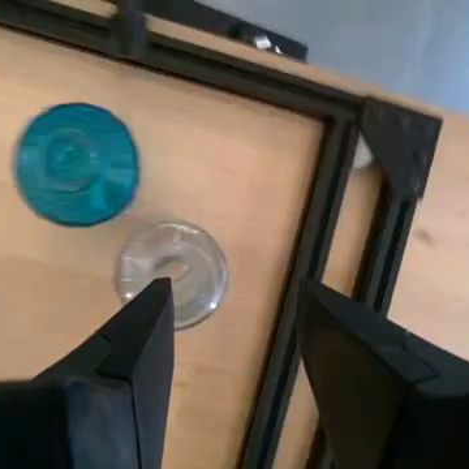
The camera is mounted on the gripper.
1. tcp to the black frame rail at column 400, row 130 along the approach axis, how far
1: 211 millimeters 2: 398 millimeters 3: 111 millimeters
1
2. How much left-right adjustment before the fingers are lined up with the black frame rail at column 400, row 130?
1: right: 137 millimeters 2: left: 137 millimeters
1
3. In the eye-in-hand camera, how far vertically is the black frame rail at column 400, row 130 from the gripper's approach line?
Up: 18 millimeters
